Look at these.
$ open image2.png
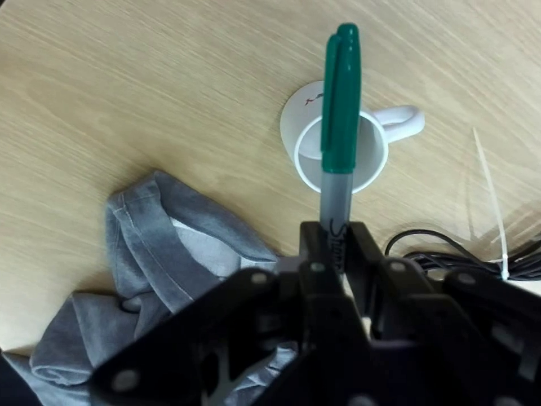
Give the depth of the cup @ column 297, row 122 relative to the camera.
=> Roughly 16.3 in.
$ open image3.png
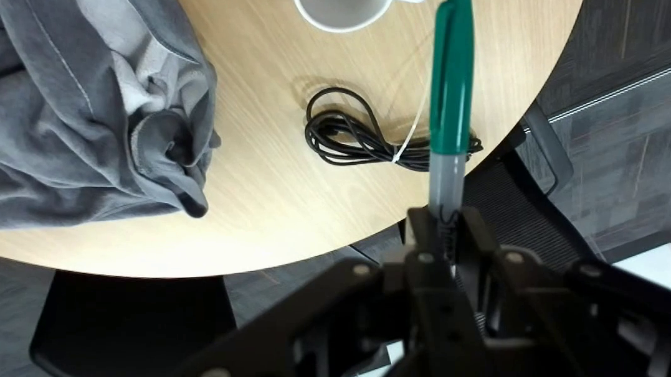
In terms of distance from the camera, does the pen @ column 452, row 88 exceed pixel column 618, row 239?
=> No.
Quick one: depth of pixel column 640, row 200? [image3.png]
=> Roughly 112.1 in.
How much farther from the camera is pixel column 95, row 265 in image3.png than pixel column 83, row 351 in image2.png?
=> 9.6 in.
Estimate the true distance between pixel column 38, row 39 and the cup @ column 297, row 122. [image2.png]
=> Roughly 11.2 in.
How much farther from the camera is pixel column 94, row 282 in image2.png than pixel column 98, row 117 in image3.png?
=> 3.3 in.
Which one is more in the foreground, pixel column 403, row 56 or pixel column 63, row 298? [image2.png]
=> Pixel column 403, row 56.
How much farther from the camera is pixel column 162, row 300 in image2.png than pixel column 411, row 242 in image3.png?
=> 14.8 in.
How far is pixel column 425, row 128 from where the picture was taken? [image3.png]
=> Roughly 26.5 in.
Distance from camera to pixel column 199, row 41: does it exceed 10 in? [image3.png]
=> Yes.
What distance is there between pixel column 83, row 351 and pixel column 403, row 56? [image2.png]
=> Roughly 21.8 in.
